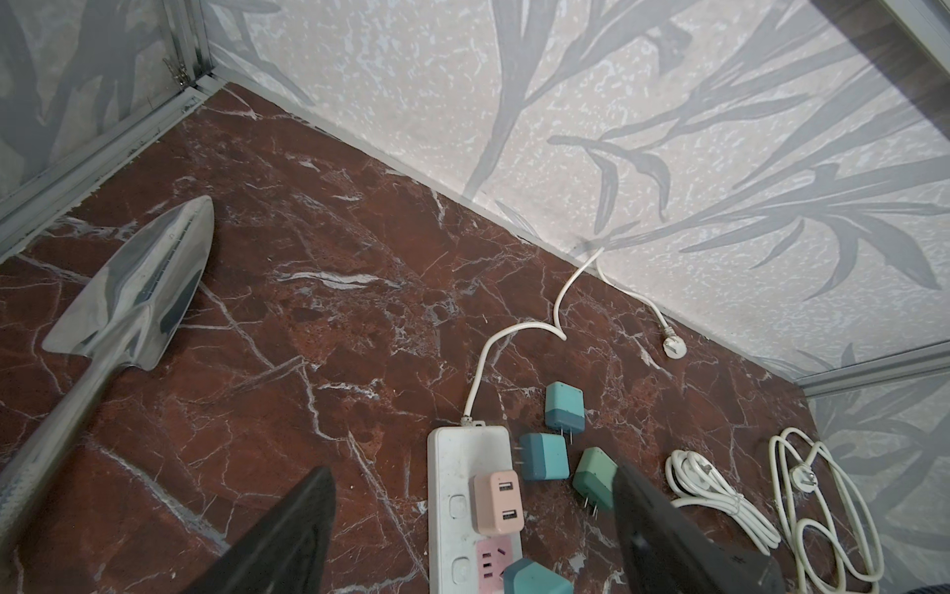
Question: Depth estimate for the teal plug at pixel (595, 473), please.
Answer: about 14.4 in

Question: Is the teal plug at pixel (595, 473) found on the right side of the jaws from the camera's view?
Answer: yes

Question: is the shiny metal trowel more right than the gripper fingers
Answer: no

Question: Approach-axis distance from fingertips to the shiny metal trowel, please.
Answer: about 6.2 in

